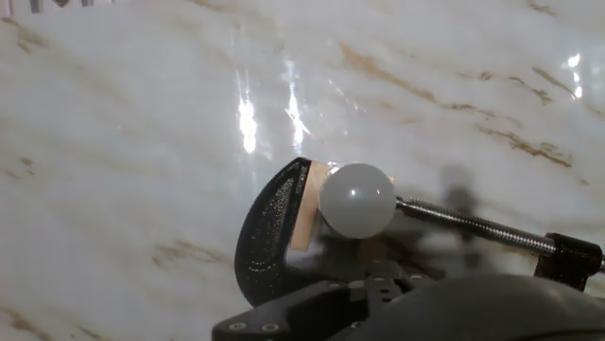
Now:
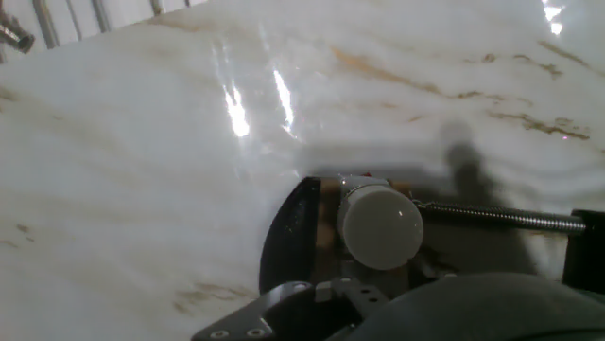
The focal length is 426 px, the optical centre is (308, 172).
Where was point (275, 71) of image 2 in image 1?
[287, 59]
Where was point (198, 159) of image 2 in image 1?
[200, 128]
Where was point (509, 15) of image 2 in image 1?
[509, 40]
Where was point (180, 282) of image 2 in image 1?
[164, 241]
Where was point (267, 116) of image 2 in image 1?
[271, 98]
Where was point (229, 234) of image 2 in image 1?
[218, 202]
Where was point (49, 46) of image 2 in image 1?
[84, 4]
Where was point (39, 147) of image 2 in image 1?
[56, 93]
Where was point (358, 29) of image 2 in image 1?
[368, 31]
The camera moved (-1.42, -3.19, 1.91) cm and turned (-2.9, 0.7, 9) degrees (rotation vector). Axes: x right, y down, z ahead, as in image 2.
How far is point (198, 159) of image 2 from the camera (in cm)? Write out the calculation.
Same point in image 1: (200, 128)
Lens distortion: small
Without the rotation = (200, 128) rotated by (2.9, -0.7, -9) degrees = (187, 124)
Disparity in y = 124 - 159 = -35 px
Pixels from centre = 124 - 172 = -48 px
Depth = (focal length * move down - pixels from centre * move ahead) / disparity = (426 * (-3.19) - (-48) * 1.91) / (-35) = (-1358.94 - (-91.68)) / (-35) = -1267.26 / (-35) = 36.2 cm
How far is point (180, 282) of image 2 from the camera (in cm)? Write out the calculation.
Same point in image 1: (164, 241)
Lens distortion: small
Without the rotation = (164, 241) rotated by (2.9, -0.7, -9) degrees = (170, 241)
Disparity in y = 241 - 282 = -41 px
Pixels from centre = 241 - 172 = 69 px
Depth = (focal length * move down - pixels from centre * move ahead) / disparity = (426 * (-3.19) - 69 * 1.91) / (-41) = (-1358.94 - 131.79) / (-41) = -1490.73 / (-41) = 36.4 cm
